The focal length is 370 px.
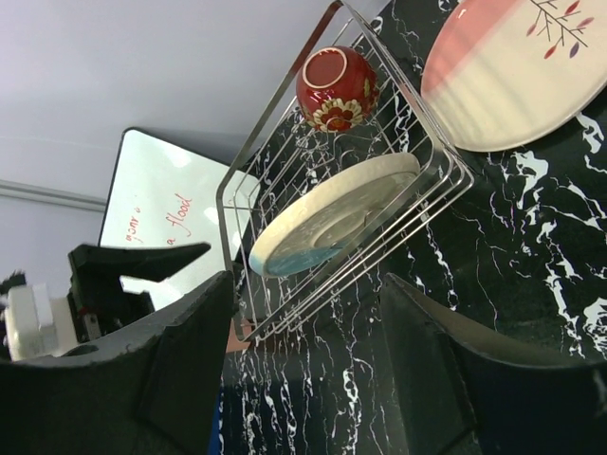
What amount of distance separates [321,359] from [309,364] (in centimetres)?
3.0

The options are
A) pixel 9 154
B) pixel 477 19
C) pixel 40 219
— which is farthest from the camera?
pixel 40 219

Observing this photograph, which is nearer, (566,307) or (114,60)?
(566,307)

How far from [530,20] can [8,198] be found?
1032 millimetres

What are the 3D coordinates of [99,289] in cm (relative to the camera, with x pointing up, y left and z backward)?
(-5.2, 18.7, -33.1)

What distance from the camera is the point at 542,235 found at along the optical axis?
337mm

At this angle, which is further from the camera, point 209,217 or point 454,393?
point 209,217

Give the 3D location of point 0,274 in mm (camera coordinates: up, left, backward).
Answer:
(-92, 655, -784)

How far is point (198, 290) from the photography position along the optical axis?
0.119 m

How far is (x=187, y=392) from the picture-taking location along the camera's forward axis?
96 millimetres

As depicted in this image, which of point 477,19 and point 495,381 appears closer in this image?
point 495,381

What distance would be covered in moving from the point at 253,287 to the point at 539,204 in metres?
0.554

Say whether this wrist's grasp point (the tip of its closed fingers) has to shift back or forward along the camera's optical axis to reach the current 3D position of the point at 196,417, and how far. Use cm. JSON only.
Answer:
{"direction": "back", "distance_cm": 4.6}

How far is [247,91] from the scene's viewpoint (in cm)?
68.9

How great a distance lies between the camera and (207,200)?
767 millimetres

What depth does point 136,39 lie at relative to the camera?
56.6 centimetres

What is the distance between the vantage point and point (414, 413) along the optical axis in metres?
0.100

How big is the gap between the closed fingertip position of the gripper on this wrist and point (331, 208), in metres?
0.174

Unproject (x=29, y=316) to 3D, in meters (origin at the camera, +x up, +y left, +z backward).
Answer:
(-0.058, 0.191, -0.253)

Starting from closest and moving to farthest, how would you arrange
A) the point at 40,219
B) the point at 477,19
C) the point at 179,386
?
the point at 179,386
the point at 477,19
the point at 40,219

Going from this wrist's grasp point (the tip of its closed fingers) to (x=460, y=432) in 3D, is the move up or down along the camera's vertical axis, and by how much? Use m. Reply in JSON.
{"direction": "down", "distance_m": 0.019}

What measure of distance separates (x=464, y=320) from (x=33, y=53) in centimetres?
72.3

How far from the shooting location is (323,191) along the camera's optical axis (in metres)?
0.305

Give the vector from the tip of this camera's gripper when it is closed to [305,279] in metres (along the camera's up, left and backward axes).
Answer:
(-0.060, 0.001, -0.473)

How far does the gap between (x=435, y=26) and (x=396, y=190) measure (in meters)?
0.261

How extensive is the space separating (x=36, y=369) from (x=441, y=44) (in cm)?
51.1

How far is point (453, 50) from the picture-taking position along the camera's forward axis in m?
0.436
